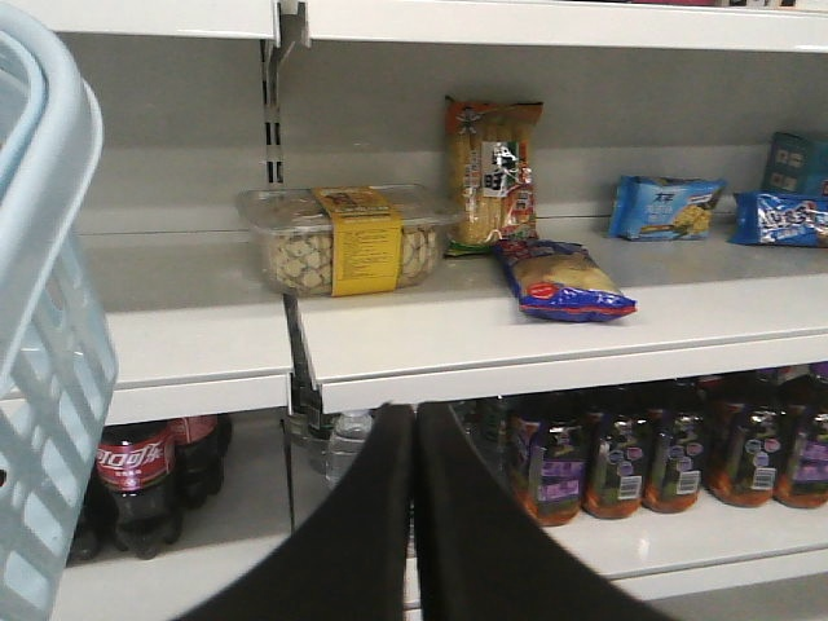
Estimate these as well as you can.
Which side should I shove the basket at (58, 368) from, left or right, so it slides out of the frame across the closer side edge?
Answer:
Right.
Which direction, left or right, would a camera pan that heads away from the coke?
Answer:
Right.
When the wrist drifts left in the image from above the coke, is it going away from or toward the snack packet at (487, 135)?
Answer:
Away from.
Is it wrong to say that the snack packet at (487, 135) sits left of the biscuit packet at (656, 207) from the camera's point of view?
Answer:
No.
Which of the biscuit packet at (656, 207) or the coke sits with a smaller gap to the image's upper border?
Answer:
The biscuit packet.
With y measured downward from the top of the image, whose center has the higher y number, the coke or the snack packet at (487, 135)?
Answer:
The coke.
